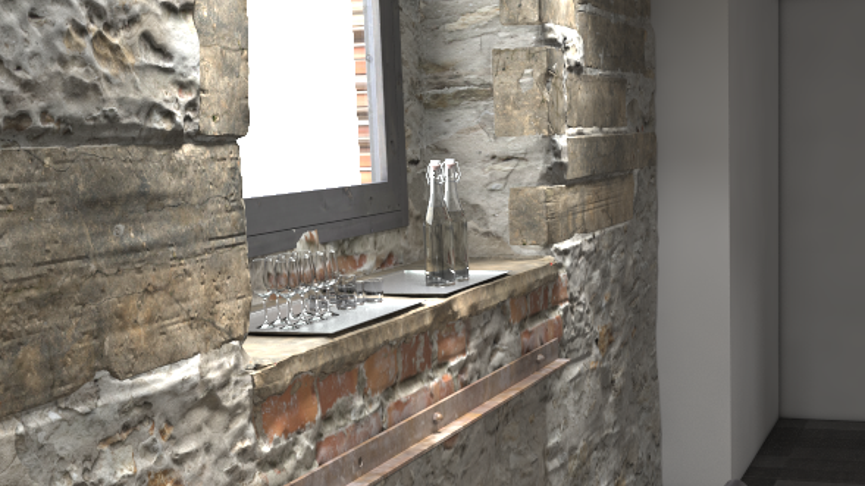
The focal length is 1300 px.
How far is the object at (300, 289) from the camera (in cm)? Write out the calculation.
Edges: (252, 289), (340, 290)
True size ~ 17.4 cm
Size in the image = sqrt((340 - 252)**2 + (290 - 289)**2) = 88 px
Distance = focal length * true size / size in the image = 1300 * 17.4 / 88 = 257.0 cm
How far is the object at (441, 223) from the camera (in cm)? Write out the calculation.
Edges: (436, 159), (439, 286)
True size ~ 30.7 cm
Size in the image = sqrt((439 - 436)**2 + (286 - 159)**2) = 127 px
Distance = focal length * true size / size in the image = 1300 * 30.7 / 127 = 314.3 cm
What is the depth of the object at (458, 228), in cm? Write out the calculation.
Edges: (452, 158), (462, 282)
True size ~ 30.8 cm
Size in the image = sqrt((462 - 452)**2 + (282 - 158)**2) = 124 px
Distance = focal length * true size / size in the image = 1300 * 30.8 / 124 = 322.9 cm
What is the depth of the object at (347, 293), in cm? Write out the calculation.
Edges: (305, 307), (381, 288)
True size ~ 16.9 cm
Size in the image = sqrt((381 - 305)**2 + (307 - 288)**2) = 78 px
Distance = focal length * true size / size in the image = 1300 * 16.9 / 78 = 281.7 cm
